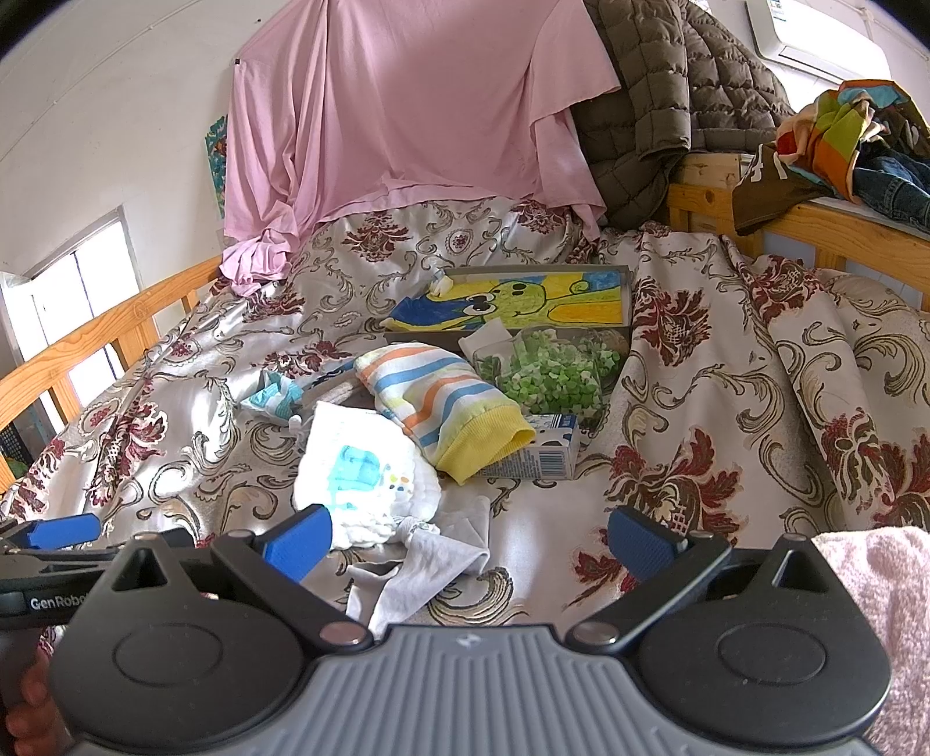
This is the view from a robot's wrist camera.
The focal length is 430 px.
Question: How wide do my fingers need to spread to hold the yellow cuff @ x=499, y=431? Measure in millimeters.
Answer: 40 millimeters.

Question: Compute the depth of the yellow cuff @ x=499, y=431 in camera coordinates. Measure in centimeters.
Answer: 36.3 centimeters.

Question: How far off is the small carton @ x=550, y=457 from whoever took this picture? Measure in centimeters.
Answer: 36.0 centimeters.

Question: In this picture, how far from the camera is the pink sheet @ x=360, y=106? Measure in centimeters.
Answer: 103.0 centimeters.

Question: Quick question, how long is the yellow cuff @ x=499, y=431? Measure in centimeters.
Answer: 8.9 centimeters.

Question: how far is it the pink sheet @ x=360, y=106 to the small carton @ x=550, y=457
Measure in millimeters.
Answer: 1212 millimeters.

